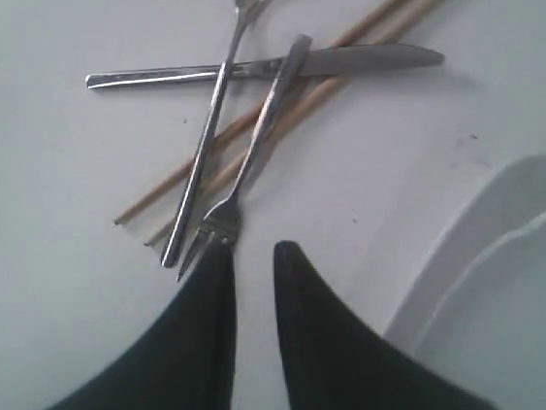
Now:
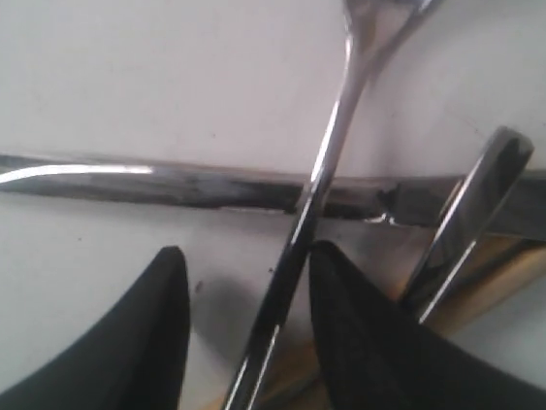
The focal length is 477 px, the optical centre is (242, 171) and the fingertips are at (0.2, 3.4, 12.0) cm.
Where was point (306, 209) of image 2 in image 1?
[221, 76]
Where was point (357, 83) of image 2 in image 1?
[241, 26]
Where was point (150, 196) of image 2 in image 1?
[162, 82]
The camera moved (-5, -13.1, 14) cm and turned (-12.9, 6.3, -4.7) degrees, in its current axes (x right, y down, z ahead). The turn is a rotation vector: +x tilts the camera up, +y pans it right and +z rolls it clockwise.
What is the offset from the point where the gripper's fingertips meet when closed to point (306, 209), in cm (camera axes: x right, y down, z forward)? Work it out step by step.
Same point in image 1: (221, 76)
Lens distortion: small
With the camera's turn undone = (221, 76) rotated by (12.9, -6.3, 4.7) degrees = (177, -49)
Parallax in y = -49 - 209 = -258 px
Pixels from centre = -49 - 171 = -220 px
Depth = (focal length · move down - pixels from centre · move ahead) / parallax = (477 · (-13.1) - (-220) · 14) / (-258) = (-6248.7 - (-3080)) / (-258) = -3168.7 / (-258) = 12.3 cm
Right of the camera = (x - centre x) · depth / focal length = (306 - 242) · 12.3 / 477 = 1.7 cm
Down from the camera = (y - centre y) · depth / focal length = (209 - 171) · 12.3 / 477 = 1.0 cm
Offset = (right, down, depth) - fingertips = (1.7, 1.0, 12.3) - (0.2, 3.4, 12.0) = (1.5, -2.4, 0.3) cm
Between the fingers? no
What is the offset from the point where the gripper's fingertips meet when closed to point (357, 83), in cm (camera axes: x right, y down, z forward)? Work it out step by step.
Same point in image 1: (241, 26)
Lens distortion: small
With the camera's turn undone = (241, 26) rotated by (12.9, -6.3, 4.7) degrees = (203, -105)
Parallax in y = -105 - 83 = -188 px
Pixels from centre = -105 - 171 = -276 px
Depth = (focal length · move down - pixels from centre · move ahead) / parallax = (477 · (-13.1) - (-276) · 14) / (-188) = (-6248.7 - (-3864)) / (-188) = -2384.7 / (-188) = 12.7 cm
Right of the camera = (x - centre x) · depth / focal length = (357 - 242) · 12.7 / 477 = 3.1 cm
Down from the camera = (y - centre y) · depth / focal length = (83 - 171) · 12.7 / 477 = -2.3 cm
Offset = (right, down, depth) - fingertips = (3.1, -2.3, 12.7) - (0.2, 3.4, 12.0) = (2.9, -5.7, 0.7) cm
Between the fingers? no
